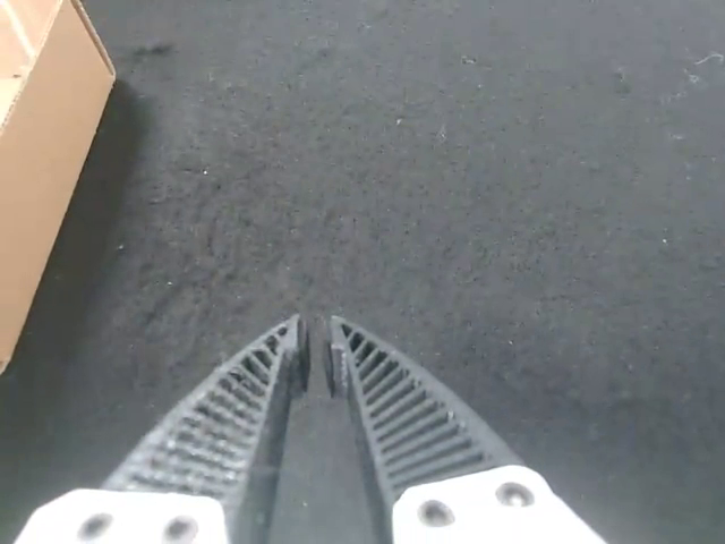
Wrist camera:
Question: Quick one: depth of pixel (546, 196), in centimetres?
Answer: About 22.0 cm

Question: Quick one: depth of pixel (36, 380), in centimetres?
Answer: About 19.4 cm

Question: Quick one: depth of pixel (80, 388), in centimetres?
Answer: About 19.2 cm

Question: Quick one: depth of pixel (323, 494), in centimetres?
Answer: About 17.4 cm

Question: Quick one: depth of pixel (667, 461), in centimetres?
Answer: About 17.3 cm

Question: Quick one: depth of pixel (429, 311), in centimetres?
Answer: About 20.0 cm

